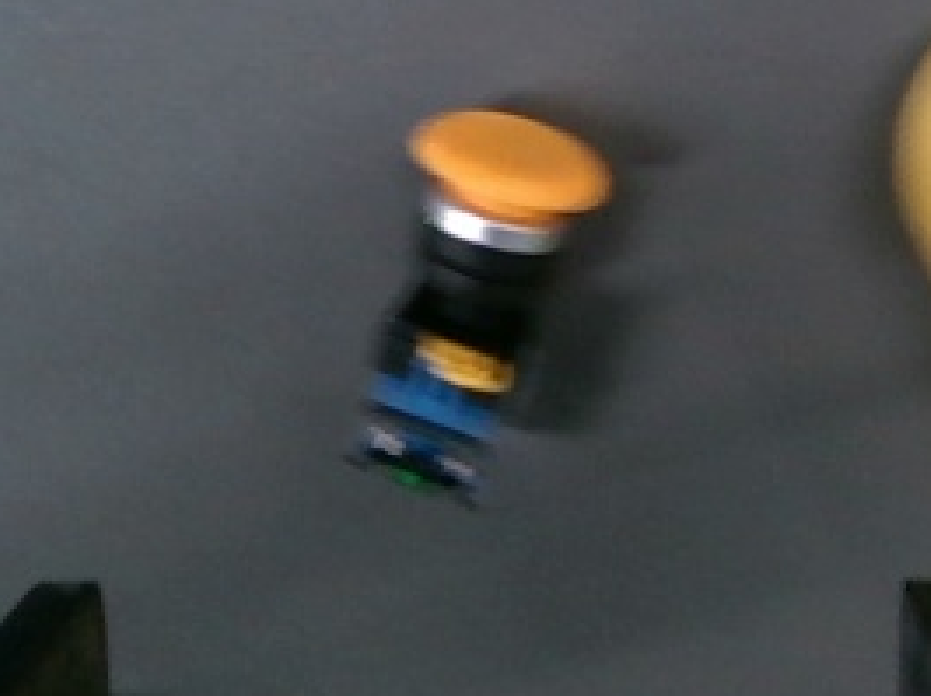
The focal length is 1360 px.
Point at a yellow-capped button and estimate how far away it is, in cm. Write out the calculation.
Location: (505, 166)
Opposite edges: (425, 167), (607, 167)
Apparent size = 607 - 425 = 182 px
Physical size ~ 3.8 cm
Depth = focal length * physical size / apparent size = 1360 * 3.8 / 182 = 28.4 cm
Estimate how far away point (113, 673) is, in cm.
36.1
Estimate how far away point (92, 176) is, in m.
0.318
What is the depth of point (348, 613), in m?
0.342
